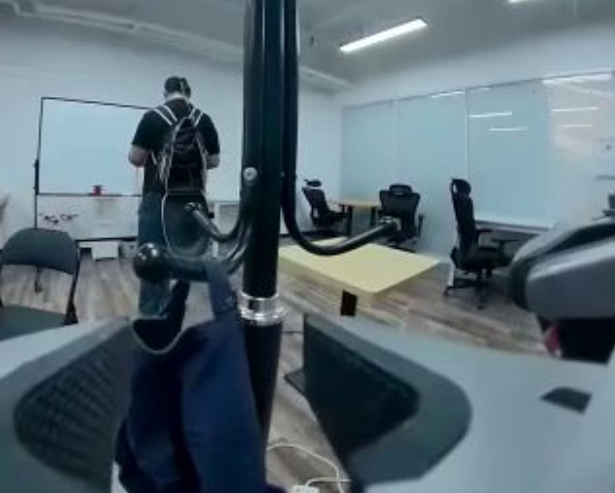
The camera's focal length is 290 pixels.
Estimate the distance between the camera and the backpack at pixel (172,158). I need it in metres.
1.44 m

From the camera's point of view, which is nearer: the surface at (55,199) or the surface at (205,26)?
the surface at (55,199)

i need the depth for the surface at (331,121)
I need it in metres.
4.75 m

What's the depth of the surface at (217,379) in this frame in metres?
0.17 m

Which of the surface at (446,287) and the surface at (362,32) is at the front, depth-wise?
the surface at (446,287)

